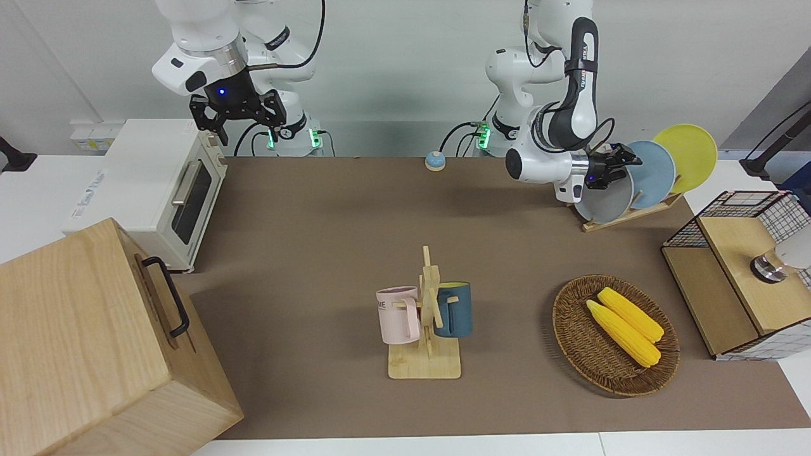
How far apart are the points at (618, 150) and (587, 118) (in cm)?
20.4
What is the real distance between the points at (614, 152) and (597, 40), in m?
0.27
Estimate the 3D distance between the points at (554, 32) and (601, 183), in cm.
40.7
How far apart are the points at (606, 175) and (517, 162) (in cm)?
27.7
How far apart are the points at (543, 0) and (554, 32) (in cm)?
8.9
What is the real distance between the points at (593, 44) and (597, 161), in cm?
26.5
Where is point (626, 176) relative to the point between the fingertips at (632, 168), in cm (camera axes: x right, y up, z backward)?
-0.9, -2.0, -1.3
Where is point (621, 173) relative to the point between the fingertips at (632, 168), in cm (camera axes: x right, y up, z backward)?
-1.9, -1.1, -1.5
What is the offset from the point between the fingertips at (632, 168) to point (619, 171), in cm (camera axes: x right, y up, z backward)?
-2.4, -0.8, -1.6
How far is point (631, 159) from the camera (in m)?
0.95
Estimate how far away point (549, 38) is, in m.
0.84
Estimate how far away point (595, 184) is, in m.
1.01
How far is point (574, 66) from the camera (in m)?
0.77
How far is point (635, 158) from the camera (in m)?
0.96
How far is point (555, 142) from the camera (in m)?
0.81
